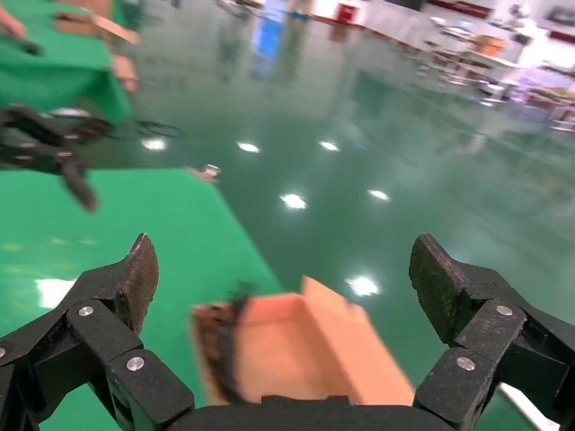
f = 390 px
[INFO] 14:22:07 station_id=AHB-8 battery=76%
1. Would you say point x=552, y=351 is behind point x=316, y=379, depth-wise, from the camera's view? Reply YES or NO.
NO
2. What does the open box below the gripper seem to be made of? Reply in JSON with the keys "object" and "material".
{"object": "open box", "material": "cardboard"}
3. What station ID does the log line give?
The station ID in the log line is AHB-8.
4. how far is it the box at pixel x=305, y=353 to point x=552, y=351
about 52.9cm
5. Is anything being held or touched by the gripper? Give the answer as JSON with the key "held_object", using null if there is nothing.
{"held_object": null}
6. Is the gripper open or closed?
It is open.
